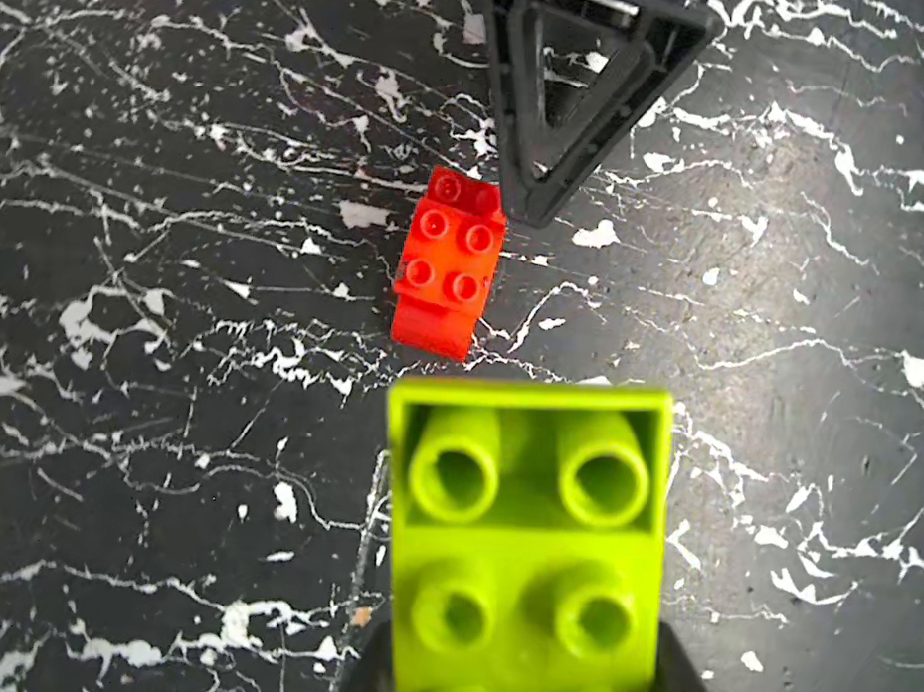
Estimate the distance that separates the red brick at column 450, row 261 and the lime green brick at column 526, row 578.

Close to 6.6 inches.

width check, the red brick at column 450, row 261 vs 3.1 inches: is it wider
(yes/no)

no

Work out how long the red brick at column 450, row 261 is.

Best guess, 2.6 inches.

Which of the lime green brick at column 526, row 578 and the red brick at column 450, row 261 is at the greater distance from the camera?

The red brick is the more distant one.

